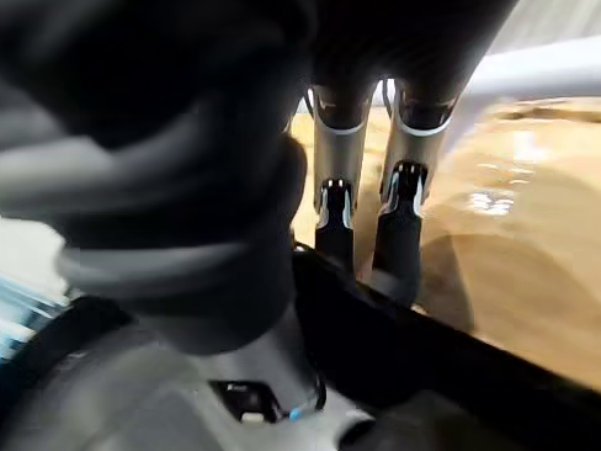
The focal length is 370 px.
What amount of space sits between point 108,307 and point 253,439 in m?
0.093

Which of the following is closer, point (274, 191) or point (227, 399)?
point (274, 191)

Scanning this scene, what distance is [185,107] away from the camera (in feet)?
0.182

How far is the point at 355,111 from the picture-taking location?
101mm

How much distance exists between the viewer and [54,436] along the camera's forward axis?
0.132m

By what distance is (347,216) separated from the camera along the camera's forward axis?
0.130 metres

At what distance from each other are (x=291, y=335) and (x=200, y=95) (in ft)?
0.142

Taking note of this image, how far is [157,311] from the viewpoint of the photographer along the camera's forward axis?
57mm

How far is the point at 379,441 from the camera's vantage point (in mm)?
74

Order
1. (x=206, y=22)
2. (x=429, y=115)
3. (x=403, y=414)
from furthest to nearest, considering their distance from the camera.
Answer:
(x=429, y=115)
(x=403, y=414)
(x=206, y=22)

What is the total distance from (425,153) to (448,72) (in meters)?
0.044

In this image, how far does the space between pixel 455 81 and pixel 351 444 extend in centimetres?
7.6

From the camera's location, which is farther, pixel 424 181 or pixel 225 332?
pixel 424 181

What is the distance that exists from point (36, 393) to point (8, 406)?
0.012 m

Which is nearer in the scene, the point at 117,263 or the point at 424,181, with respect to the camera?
the point at 117,263

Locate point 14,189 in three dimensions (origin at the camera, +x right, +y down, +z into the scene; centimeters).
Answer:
(-4.6, -0.6, 6.2)

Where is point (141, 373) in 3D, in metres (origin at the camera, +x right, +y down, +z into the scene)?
(-0.057, 0.053, 0.130)

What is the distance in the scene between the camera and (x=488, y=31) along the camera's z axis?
6.2 centimetres

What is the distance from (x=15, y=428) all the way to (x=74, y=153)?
0.149 meters

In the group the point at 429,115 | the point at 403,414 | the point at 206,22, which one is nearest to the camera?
the point at 206,22

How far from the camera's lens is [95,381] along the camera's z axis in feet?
0.460

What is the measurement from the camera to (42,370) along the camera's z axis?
0.508 feet

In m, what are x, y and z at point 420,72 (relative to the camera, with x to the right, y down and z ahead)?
(0.021, -0.026, 0.067)
